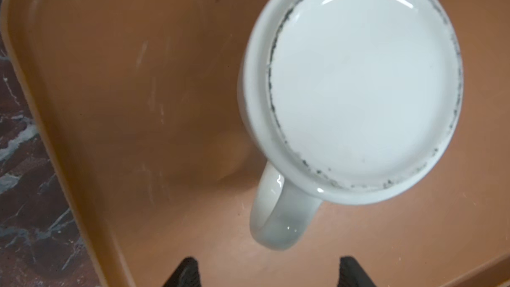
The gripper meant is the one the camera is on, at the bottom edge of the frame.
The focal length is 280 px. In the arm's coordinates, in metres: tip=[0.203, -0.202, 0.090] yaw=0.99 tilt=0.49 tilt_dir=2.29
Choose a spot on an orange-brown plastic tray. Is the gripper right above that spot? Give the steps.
Orange-brown plastic tray: pixel (129, 14)
Spot straight below the gripper: (258, 244)
Gap right in the image ≈ -0.067 m
Gap up in the image ≈ 0.103 m
Image right, in the arm's axes = (cos(yaw), sin(yaw)) = (cos(0.99), sin(0.99)) = (0.549, 0.836)
Image up, in the arm's axes = (-sin(yaw), cos(yaw)) = (-0.836, 0.549)
Move = gap right × image right + gap up × image up = -0.067 × (0.549, 0.836) + 0.103 × (-0.836, 0.549) = (-0.123, 0.001) m
Goal = tip + move = (0.203, -0.202) + (-0.123, 0.001) = (0.080, -0.201) m
Distance to move = √((-0.123)² + 0.001²) = 0.123 m
Lined up (within 0.02 m)? 0.123 ≥ 0.02, so no
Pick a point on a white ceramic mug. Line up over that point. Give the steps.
White ceramic mug: pixel (350, 88)
Spot straight below the gripper: (258, 244)
Gap right in the image ≈ 0.028 m
Gap up in the image ≈ 0.058 m
Image right, in the arm's axes = (cos(yaw), sin(yaw)) = (cos(0.99), sin(0.99)) = (0.549, 0.836)
Image up, in the arm's axes = (-sin(yaw), cos(yaw)) = (-0.836, 0.549)
Move = gap right × image right + gap up × image up = 0.028 × (0.549, 0.836) + 0.058 × (-0.836, 0.549) = (-0.033, 0.055) m
Goal = tip + move = (0.203, -0.202) + (-0.033, 0.055) = (0.170, -0.147) m
Distance to move = √((-0.033)² + 0.055²) = 0.064 m
Lined up to begin with (within 0.02 m)? 0.064 ≥ 0.02, so no
